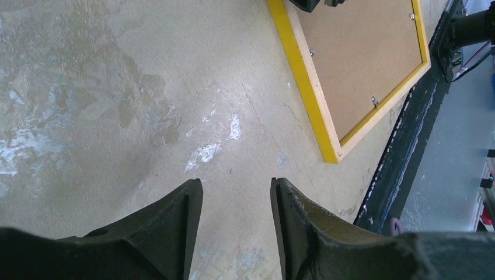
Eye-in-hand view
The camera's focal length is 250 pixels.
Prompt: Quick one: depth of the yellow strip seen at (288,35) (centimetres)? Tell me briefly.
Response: Roughly 26.2 centimetres from the viewpoint.

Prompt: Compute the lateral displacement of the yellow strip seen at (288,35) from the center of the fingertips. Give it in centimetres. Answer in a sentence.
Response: It comes to 4.6 centimetres right.

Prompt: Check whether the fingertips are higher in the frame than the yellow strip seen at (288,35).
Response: No.

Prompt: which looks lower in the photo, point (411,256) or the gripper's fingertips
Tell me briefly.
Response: Point (411,256) is lower in the photo.

